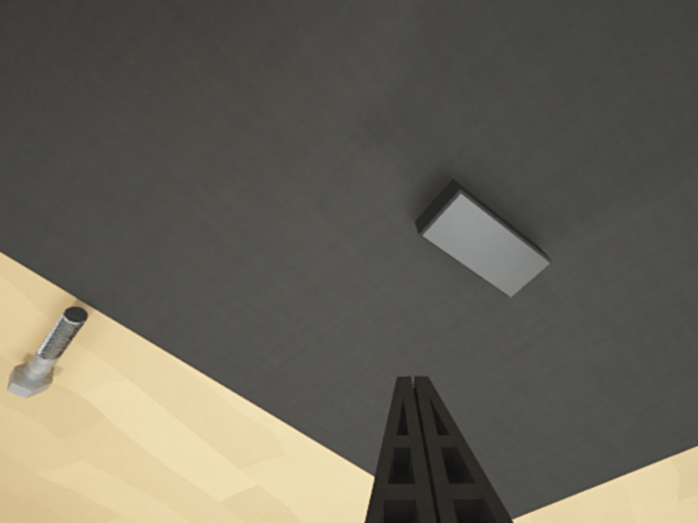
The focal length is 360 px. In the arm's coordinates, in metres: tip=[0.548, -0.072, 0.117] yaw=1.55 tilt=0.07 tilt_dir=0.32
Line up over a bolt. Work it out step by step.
Bolt: at (46, 355)
Where the gripper would land: (387, 233)
Gap right in the picture ≈ -0.162 m
Gap up in the picture ≈ -0.056 m
Picture right, in the arm's axes = (cos(yaw), sin(yaw)) = (cos(1.55), sin(1.55)) = (0.021, 1.000)
Picture up, in the arm's axes = (-sin(yaw), cos(yaw)) = (-1.000, 0.021)
Move = gap right * picture right + gap up * picture up = -0.162 * (0.021, 1.000) + (-0.056) * (-1.000, 0.021) = (0.053, -0.163) m
New position = tip + move = (0.548, -0.072) + (0.053, -0.163) = (0.601, -0.235) m
Length of the move = sqrt(0.053^2 + (-0.163)^2) = 0.171 m
Lined up already (within 0.02 m)? 0.171 >= 0.02, so no
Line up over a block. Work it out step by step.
Block: at (480, 239)
Where the gripper would land: (387, 233)
Gap right in the picture ≈ 0.037 m
Gap up in the picture ≈ 0.005 m
Picture right, in the arm's axes = (cos(yaw), sin(yaw)) = (cos(1.55), sin(1.55)) = (0.021, 1.000)
Picture up, in the arm's axes = (-sin(yaw), cos(yaw)) = (-1.000, 0.021)
Move = gap right * picture right + gap up * picture up = 0.037 * (0.021, 1.000) + 0.005 * (-1.000, 0.021) = (-0.004, 0.037) m
New position = tip + move = (0.548, -0.072) + (-0.004, 0.037) = (0.544, -0.035) m
Length of the move = sqrt((-0.004)^2 + 0.037^2) = 0.037 m
Lined up already (within 0.02 m)? 0.037 >= 0.02, so no
